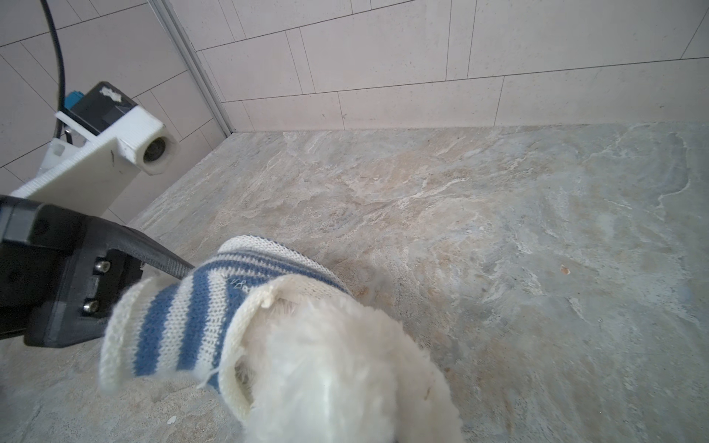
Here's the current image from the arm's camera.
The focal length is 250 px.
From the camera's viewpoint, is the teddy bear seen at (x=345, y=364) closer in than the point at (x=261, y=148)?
yes

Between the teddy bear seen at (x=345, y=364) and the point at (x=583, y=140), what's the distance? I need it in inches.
20.4 inches

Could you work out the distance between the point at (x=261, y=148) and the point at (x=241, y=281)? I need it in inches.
22.8 inches

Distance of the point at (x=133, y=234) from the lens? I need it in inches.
6.0 inches

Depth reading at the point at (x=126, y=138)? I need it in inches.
6.0 inches

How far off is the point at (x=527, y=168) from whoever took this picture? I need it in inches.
15.0 inches

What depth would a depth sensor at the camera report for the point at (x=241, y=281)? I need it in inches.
5.4 inches

